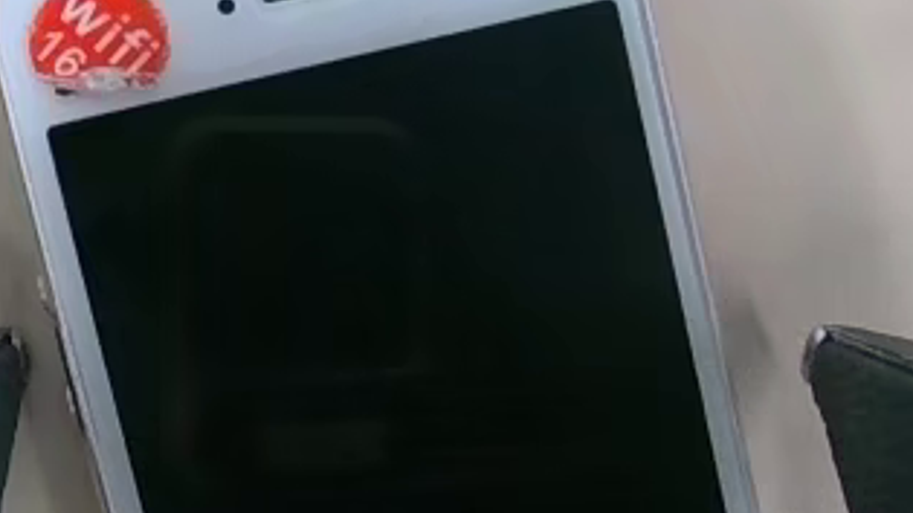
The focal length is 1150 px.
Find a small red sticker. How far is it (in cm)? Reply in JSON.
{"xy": [97, 39], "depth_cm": 9.9}
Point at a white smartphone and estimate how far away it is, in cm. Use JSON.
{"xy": [343, 126], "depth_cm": 9.9}
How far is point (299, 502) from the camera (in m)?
0.098
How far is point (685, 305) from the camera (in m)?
0.103
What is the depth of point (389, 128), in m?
0.099
